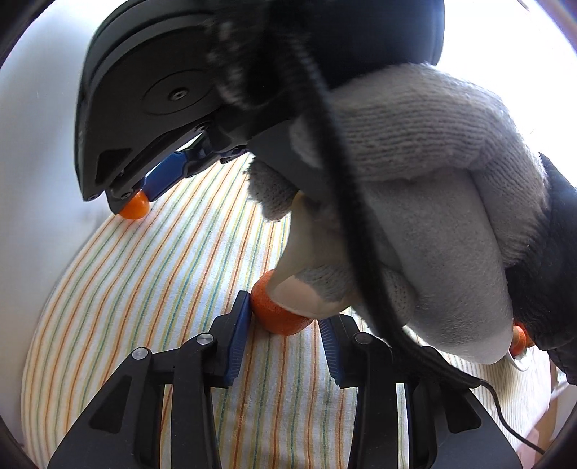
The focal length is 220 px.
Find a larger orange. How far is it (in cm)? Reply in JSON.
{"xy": [278, 318], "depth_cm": 10.4}
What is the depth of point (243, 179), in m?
0.215
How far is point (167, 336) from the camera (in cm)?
10.1
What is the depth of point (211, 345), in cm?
7.3
